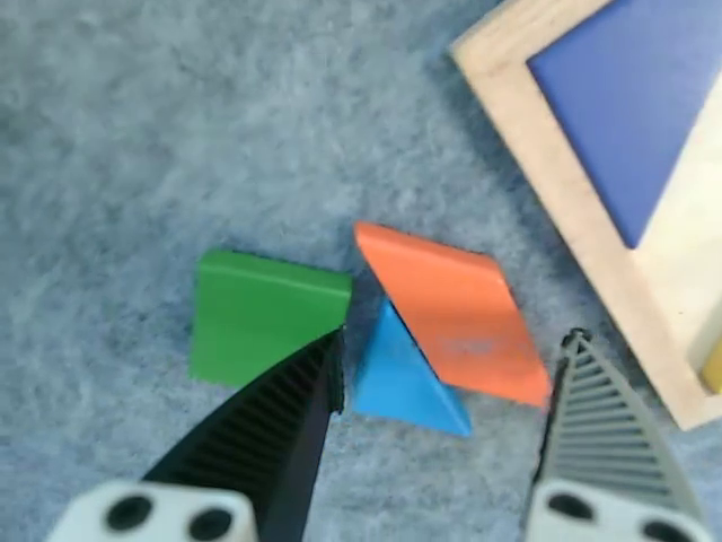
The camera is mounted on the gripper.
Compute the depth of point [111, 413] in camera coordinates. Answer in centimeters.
~15.0 centimeters
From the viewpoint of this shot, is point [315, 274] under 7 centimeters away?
No
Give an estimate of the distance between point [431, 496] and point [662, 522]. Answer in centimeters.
~10.6 centimeters
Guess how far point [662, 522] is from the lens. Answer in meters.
~0.069 meters
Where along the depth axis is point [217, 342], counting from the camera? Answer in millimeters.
~126 millimeters
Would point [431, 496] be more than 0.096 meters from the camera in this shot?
Yes
